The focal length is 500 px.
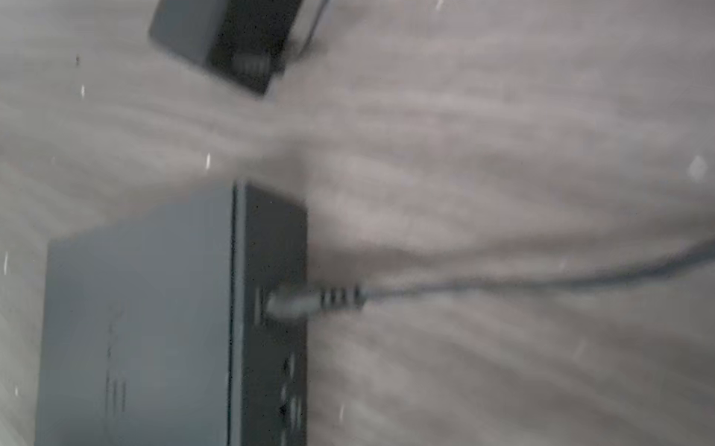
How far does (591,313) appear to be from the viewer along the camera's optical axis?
0.099 meters

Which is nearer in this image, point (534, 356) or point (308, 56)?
point (534, 356)

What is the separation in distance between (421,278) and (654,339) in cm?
4.8

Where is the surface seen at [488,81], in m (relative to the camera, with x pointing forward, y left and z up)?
(0.123, -0.030, 0.029)

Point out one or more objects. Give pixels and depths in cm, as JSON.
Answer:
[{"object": "plug", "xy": [306, 302], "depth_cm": 11.8}]

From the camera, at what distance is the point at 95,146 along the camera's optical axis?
223mm

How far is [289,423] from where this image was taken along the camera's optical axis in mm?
121

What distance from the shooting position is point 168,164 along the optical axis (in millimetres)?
188

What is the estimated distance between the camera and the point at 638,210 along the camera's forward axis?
99 mm

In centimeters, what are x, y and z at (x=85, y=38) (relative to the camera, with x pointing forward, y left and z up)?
(24.6, 13.1, 8.1)

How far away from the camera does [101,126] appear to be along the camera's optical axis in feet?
0.727

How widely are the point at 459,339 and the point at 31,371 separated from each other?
8.31 inches

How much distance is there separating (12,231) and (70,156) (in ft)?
0.207

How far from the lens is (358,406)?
0.396ft

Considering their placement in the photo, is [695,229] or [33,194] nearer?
[695,229]

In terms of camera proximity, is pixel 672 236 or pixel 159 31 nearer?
pixel 672 236

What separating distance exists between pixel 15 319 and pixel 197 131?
0.150 m

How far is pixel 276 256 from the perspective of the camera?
0.420 ft
